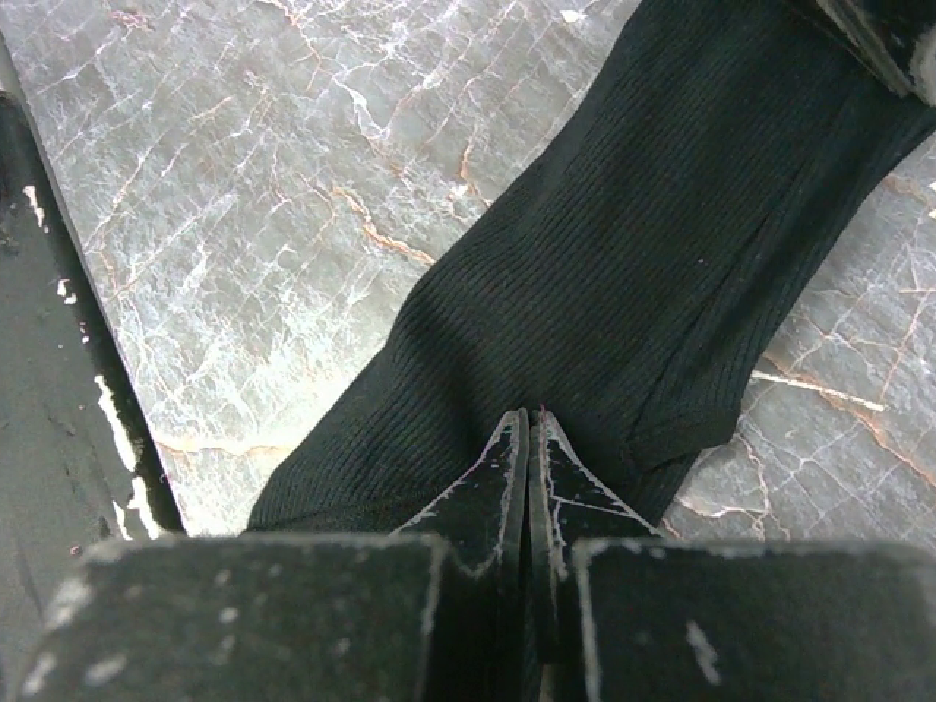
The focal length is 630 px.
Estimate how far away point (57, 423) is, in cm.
18.0
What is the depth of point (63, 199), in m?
0.19
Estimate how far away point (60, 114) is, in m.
0.20
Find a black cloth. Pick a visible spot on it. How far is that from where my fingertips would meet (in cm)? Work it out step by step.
Where the fingertips would meet: at (529, 424), depth ≈ 15.0 cm
Black cloth: at (597, 310), depth ≈ 15.2 cm
Ahead = object depth − fingertip depth = 15.2 − 15.0 = 0.2 cm
Right of the fingertips ≈ 1.6 cm
Down from the fingertips ≈ -2.7 cm
Total distance = √(ahead² + right² + down²) = √(0.2² + 1.6² + (-2.7)²) = 3.1 cm
